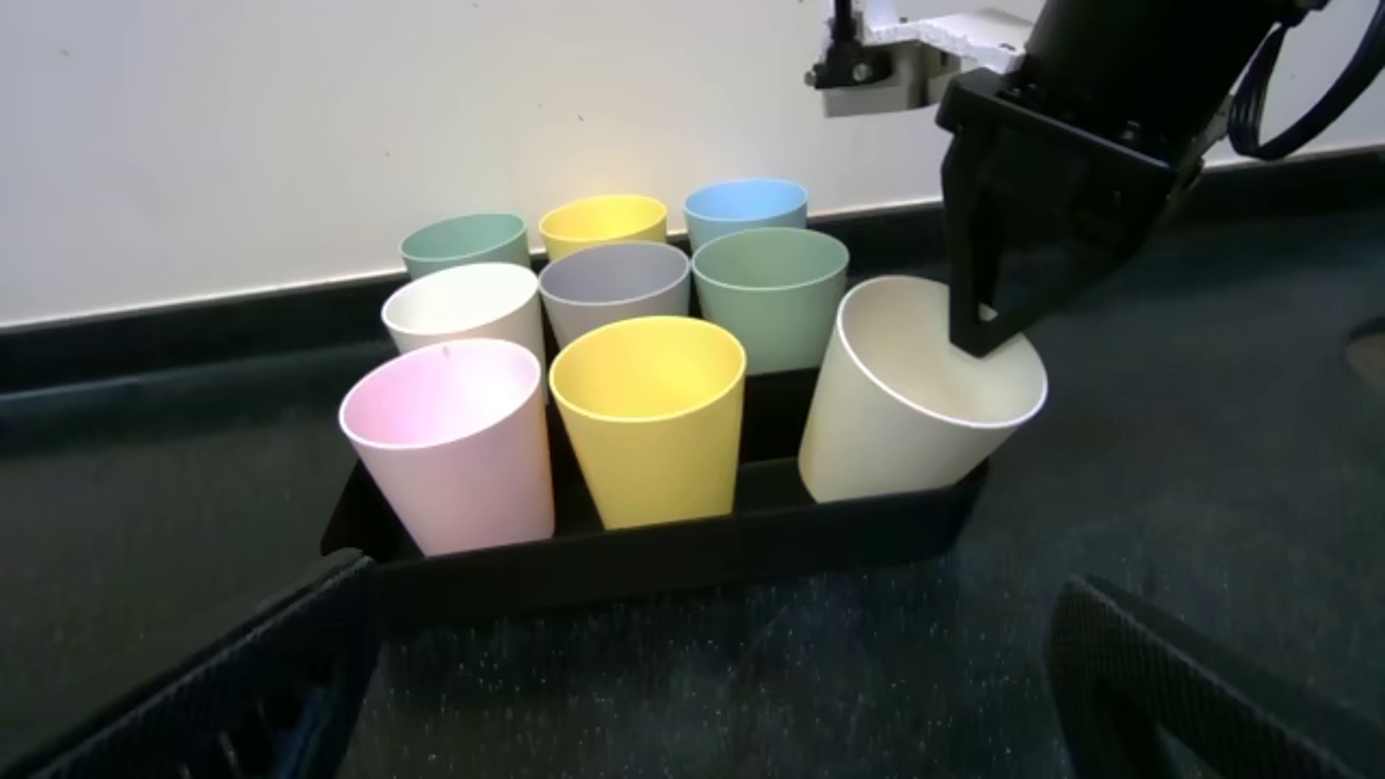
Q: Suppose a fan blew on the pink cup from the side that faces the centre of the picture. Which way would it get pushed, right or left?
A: left
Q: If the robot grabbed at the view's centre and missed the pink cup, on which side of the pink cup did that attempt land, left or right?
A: right
